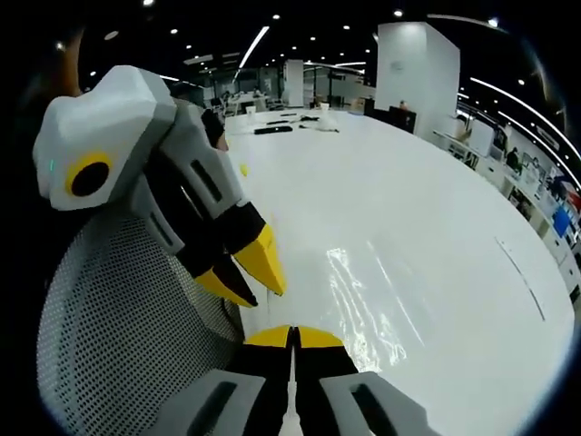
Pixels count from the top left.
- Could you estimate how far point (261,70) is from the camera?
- Estimated at 166.4 inches.
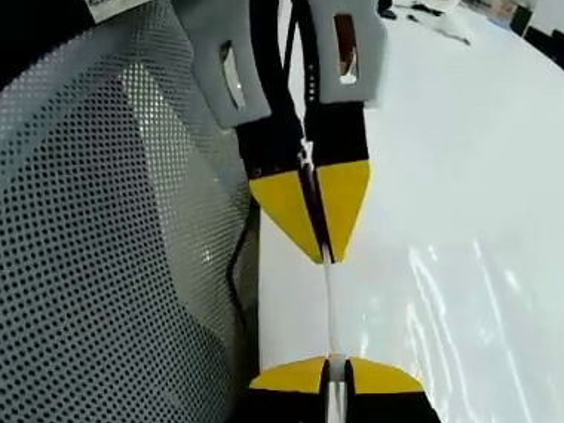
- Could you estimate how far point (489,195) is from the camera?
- Estimated at 10.5 inches.
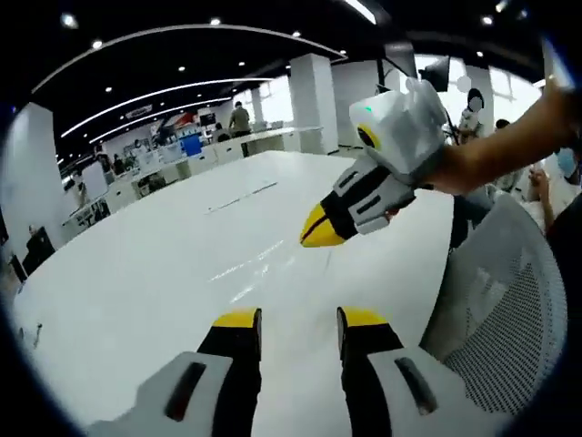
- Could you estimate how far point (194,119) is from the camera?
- Estimated at 220.6 inches.
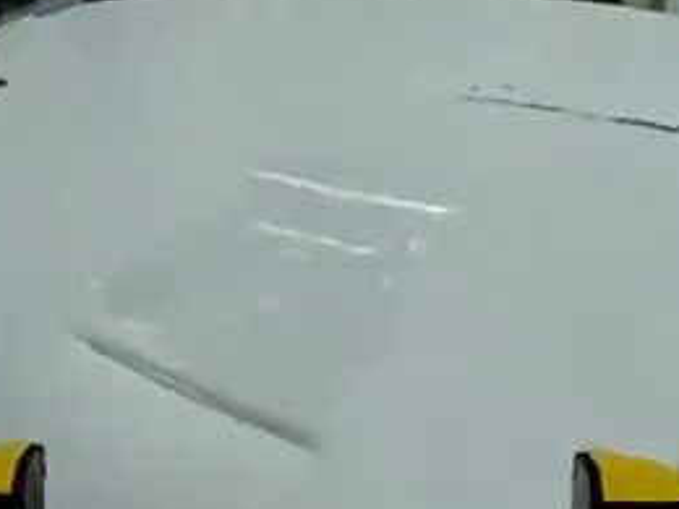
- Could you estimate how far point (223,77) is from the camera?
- Estimated at 26.5 inches.
